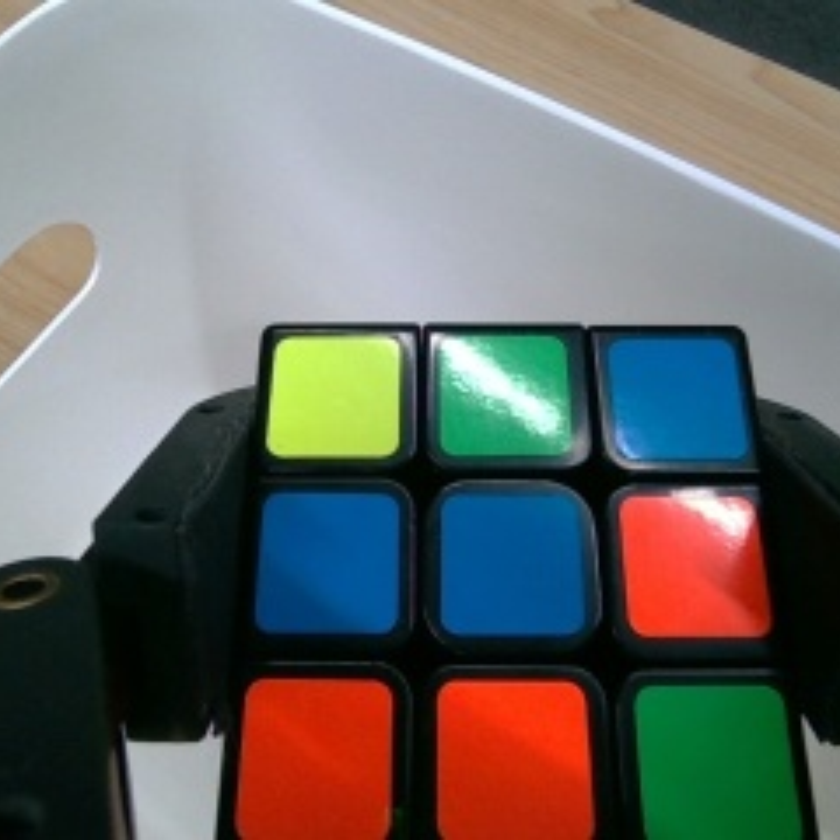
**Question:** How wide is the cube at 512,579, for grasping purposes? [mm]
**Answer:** 17 mm

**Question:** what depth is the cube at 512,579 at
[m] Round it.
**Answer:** 0.08 m

